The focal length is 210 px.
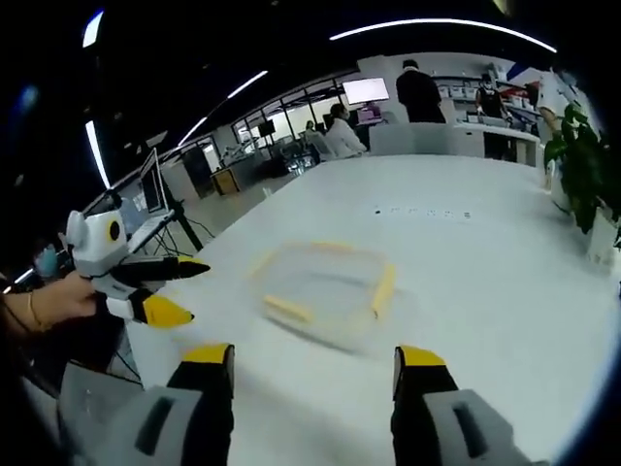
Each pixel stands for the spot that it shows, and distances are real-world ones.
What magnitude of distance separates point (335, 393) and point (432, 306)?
160 mm

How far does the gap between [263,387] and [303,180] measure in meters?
0.841

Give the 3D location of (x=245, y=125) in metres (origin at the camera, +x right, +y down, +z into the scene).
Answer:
(-1.916, -3.587, 4.929)

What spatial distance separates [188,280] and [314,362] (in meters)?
0.421

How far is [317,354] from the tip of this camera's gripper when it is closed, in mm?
122

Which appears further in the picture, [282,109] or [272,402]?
[282,109]

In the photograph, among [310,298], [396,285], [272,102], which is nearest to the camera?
[396,285]

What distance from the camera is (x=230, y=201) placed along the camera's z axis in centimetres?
413.7

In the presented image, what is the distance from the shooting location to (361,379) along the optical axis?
184mm

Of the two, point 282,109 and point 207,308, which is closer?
point 207,308

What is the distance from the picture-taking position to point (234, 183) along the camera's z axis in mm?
4395

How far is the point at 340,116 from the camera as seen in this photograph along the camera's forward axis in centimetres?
196.7

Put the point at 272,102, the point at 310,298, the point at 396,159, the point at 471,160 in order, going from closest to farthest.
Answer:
the point at 310,298 < the point at 471,160 < the point at 396,159 < the point at 272,102

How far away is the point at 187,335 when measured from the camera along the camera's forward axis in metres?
0.305

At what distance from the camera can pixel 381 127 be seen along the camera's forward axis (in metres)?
0.844

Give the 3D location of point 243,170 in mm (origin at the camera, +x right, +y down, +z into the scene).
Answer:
(-1649, -1889, 4442)

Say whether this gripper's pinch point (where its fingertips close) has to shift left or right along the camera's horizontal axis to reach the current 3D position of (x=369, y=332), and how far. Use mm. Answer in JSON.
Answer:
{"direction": "right", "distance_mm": 59}

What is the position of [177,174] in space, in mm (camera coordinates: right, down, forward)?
(-3958, -2204, 4756)

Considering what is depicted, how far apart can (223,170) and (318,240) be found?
4.796m

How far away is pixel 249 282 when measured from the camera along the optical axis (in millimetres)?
383

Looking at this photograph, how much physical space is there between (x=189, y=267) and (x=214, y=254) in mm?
322

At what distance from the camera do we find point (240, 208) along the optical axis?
3.408 m

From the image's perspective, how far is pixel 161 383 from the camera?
22.0 centimetres

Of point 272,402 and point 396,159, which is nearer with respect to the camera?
point 272,402

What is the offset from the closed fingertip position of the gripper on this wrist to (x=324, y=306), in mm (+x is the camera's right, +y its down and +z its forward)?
(7, 26, 158)

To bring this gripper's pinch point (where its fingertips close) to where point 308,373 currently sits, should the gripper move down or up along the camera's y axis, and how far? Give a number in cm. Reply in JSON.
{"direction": "down", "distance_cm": 8.9}

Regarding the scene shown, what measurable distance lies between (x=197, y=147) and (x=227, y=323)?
248.02 inches
